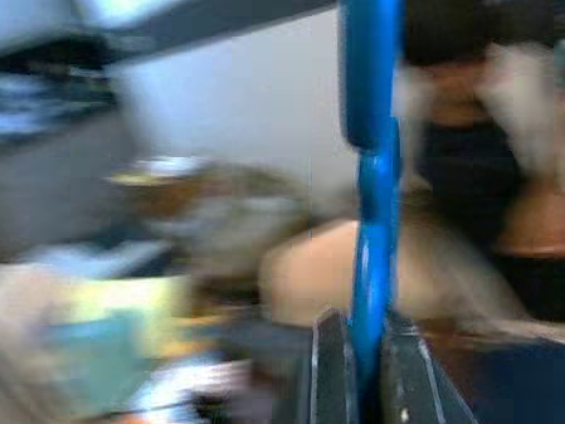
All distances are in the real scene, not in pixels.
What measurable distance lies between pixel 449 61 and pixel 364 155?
816 millimetres

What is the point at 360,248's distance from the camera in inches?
3.90

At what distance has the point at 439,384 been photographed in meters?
0.078

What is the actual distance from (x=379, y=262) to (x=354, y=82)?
3.3cm

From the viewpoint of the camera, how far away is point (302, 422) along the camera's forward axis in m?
0.074

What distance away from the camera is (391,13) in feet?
0.266

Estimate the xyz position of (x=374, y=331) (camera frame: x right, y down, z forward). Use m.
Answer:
(0.016, 0.021, 0.090)

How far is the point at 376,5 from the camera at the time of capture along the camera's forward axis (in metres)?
0.080

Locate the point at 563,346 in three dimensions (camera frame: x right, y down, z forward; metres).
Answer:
(0.252, 0.121, 0.444)

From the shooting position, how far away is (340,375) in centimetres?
8.1

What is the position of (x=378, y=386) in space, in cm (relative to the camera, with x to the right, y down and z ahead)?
(1.6, 2.9, 8.4)

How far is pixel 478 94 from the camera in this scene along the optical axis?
883 mm

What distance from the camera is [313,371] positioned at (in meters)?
0.083

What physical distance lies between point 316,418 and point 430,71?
34.49 inches

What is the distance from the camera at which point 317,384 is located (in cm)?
8.0
